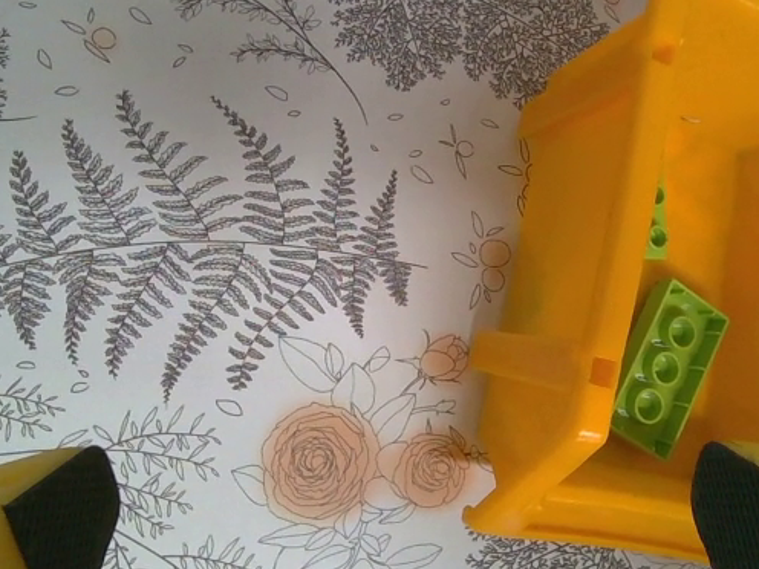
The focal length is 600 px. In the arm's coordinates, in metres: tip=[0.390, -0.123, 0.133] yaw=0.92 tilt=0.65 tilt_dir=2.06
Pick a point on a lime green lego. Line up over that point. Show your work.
Lime green lego: pixel (677, 337)
Going straight down, the gripper lands at: (298, 400)
Gap right in the image ≈ 0.150 m
Gap up in the image ≈ 0.019 m
Image right, in the arm's axes = (cos(yaw), sin(yaw)) = (cos(0.92), sin(0.92)) = (0.606, 0.796)
Image up, in the arm's axes = (-sin(yaw), cos(yaw)) = (-0.796, 0.606)
Move = gap right * image right + gap up * image up = 0.150 * (0.606, 0.796) + 0.019 * (-0.796, 0.606) = (0.076, 0.131) m
Goal = tip + move = (0.390, -0.123) + (0.076, 0.131) = (0.466, 0.008) m
Length of the move = sqrt(0.076^2 + 0.131^2) = 0.151 m
Lined up to begin with (within 0.02 m)? 0.151 >= 0.02, so no
